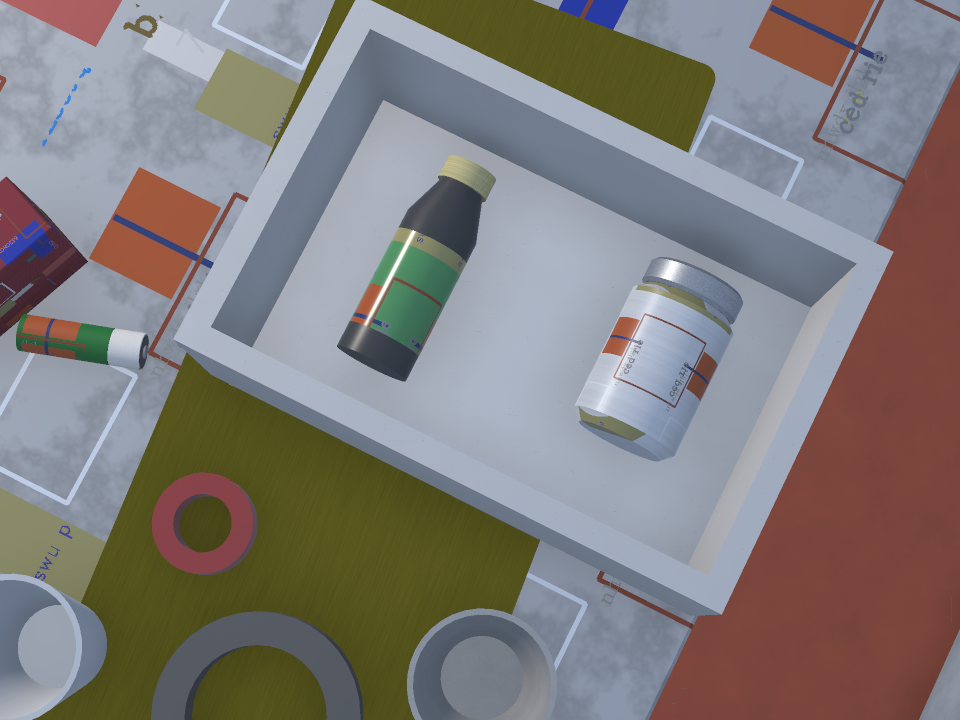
the battery located at column 82, row 342 distance from viewpoint: 92.9 centimeters
viewer distance to the spot at pixel column 232, row 204: 96.2 centimeters
the battery located at column 82, row 342 distance from the cup located at column 44, row 646: 16.8 centimeters
the bottle located at column 418, row 271 distance from the spot at pixel column 780, row 543: 101.5 centimeters
the cup located at column 44, row 646 depth value: 91.9 centimeters
nearer item, the bottle located at column 418, row 271 vs the spot at pixel column 849, row 358: the bottle located at column 418, row 271
the spot at pixel column 794, row 372 camera range: 87.1 centimeters
